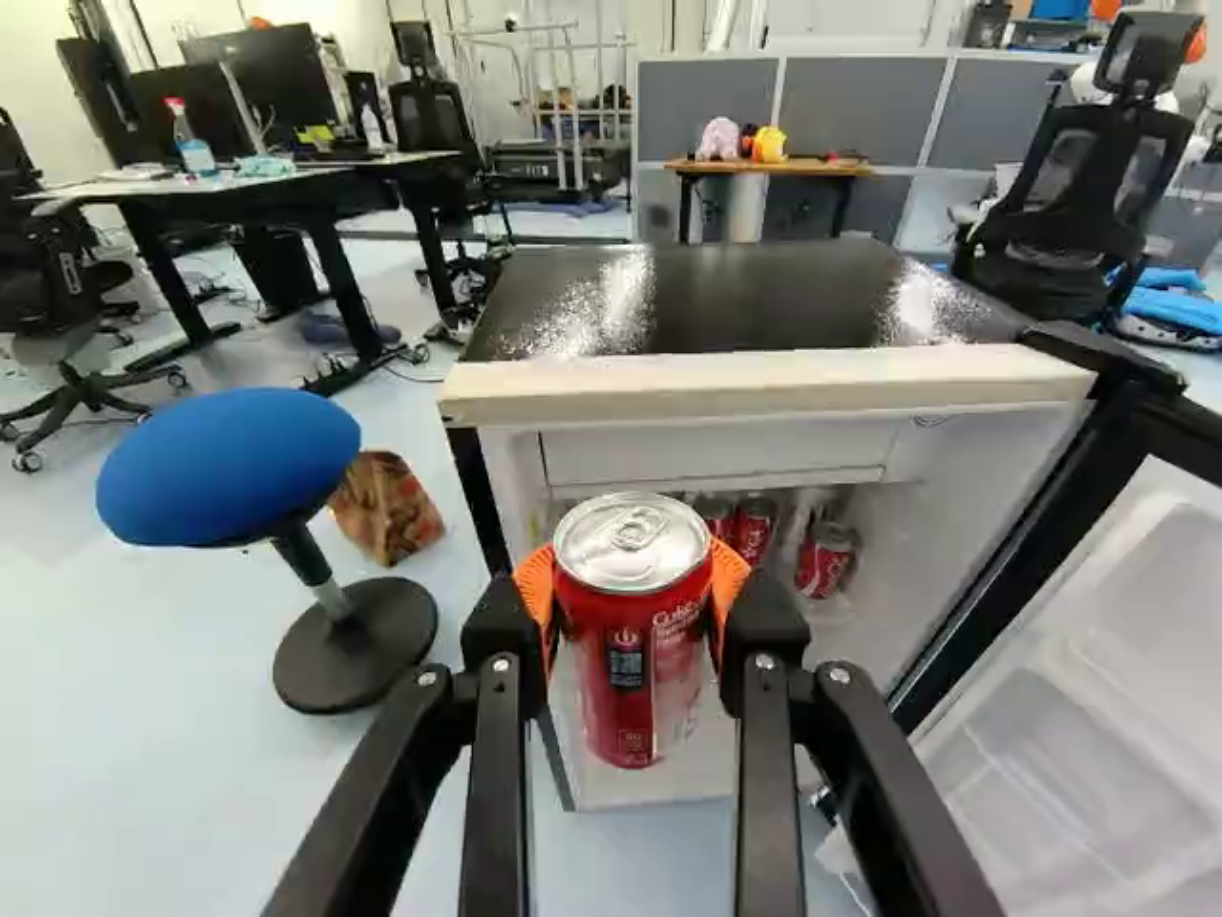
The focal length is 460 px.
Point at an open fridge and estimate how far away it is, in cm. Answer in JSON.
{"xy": [764, 302], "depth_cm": 39.8}
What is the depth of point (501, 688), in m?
0.119
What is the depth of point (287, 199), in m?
1.443
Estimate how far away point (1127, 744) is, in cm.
28.6
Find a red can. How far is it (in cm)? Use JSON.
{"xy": [625, 667], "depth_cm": 16.3}
